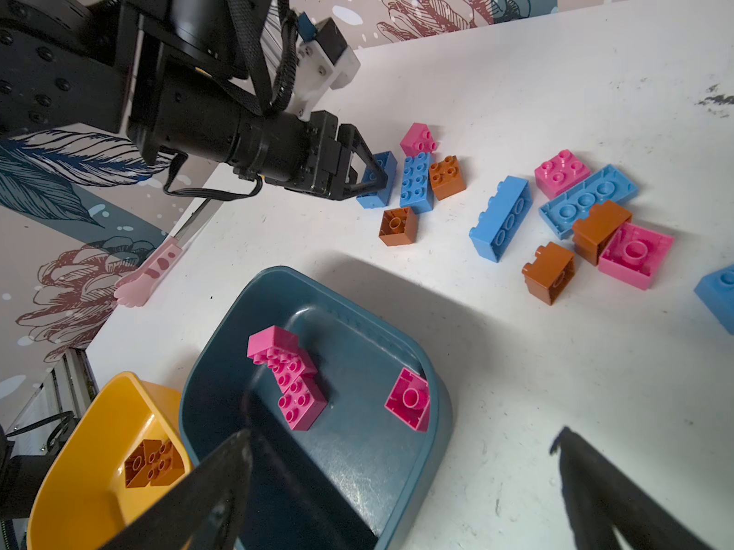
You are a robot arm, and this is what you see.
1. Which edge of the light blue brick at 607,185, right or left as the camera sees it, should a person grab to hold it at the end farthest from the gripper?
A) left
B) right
B
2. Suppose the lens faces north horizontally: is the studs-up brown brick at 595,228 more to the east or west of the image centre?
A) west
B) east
B
